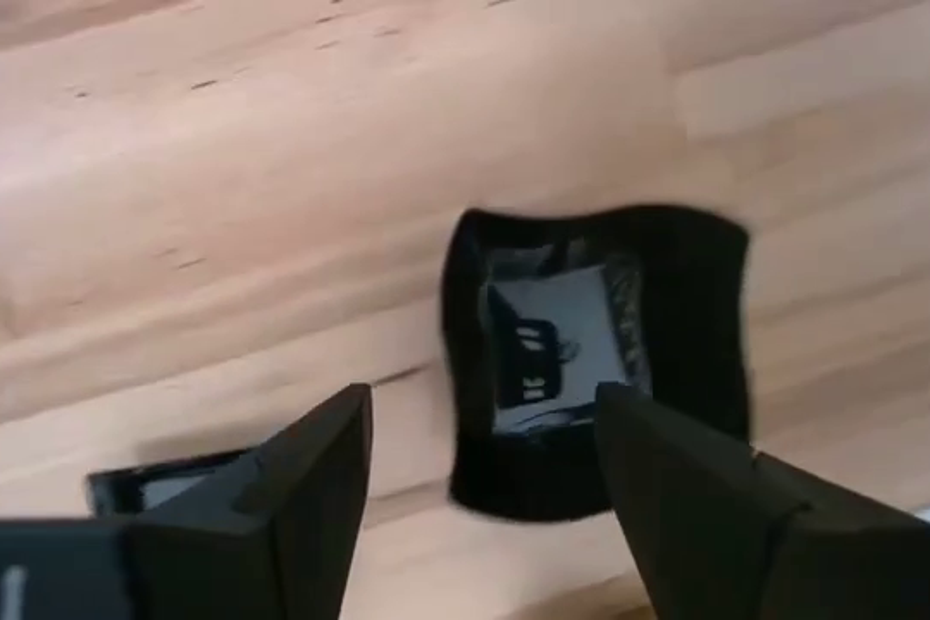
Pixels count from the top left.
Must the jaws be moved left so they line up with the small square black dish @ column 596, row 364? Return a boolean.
False
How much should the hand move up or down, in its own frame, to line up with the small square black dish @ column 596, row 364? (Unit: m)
down: 0.024
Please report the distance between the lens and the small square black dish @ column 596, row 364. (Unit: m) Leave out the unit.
0.188
